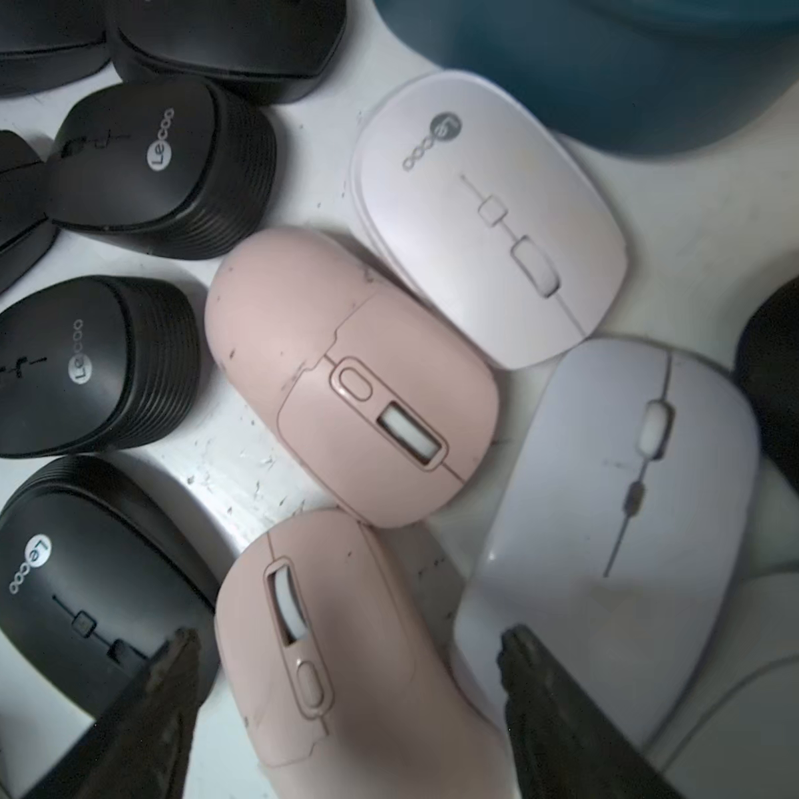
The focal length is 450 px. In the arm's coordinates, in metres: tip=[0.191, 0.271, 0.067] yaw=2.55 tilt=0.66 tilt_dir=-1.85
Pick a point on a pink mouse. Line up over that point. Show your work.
Pink mouse: pixel (325, 657)
Going straight down, the gripper lands at: (375, 615)
Offset right in the image ≈ -0.011 m
Offset up in the image ≈ -0.009 m
Image right, in the arm's axes = (cos(yaw), sin(yaw)) = (cos(2.55), sin(2.55)) = (-0.830, 0.558)
Image up, in the arm's axes = (-sin(yaw), cos(yaw)) = (-0.558, -0.830)
Move = offset right · image right + offset up · image up = -0.011 · (-0.830, 0.558) + (-0.009) · (-0.558, -0.830) = (0.014, 0.001) m
New position = tip + move = (0.191, 0.271) + (0.014, 0.001) = (0.205, 0.272) m
Distance to move = √(0.014² + 0.001²) = 0.014 m
Already lined up (within 0.02 m)? 0.014 < 0.02, so yes
